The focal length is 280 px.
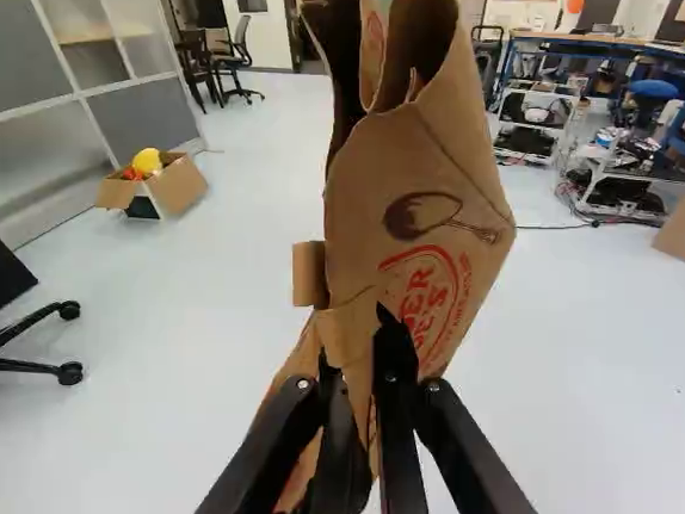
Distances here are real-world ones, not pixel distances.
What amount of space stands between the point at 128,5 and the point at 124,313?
1813mm

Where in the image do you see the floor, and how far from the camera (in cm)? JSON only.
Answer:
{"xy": [572, 384], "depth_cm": 94.8}

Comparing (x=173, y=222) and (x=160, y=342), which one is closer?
(x=160, y=342)

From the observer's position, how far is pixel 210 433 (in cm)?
92.7

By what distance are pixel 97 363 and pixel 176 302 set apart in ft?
1.153

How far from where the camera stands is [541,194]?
2.051 meters

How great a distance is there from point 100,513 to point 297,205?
1690 mm

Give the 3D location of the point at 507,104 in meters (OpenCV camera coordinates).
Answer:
(1.430, -1.330, 2.358)

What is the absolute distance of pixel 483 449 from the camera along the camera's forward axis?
0.091 meters

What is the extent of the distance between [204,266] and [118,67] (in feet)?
4.552

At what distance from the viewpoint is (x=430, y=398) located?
114 mm

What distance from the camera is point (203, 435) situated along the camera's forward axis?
3.030 feet

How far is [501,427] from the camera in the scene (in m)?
0.865

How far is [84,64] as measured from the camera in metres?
1.675

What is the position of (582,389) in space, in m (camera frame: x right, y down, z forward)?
(0.868, 0.480, 0.932)

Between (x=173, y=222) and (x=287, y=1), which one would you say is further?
(x=287, y=1)

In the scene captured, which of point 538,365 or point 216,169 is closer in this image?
point 538,365

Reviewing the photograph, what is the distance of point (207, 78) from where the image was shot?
4.062 meters

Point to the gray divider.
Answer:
(17, 68)
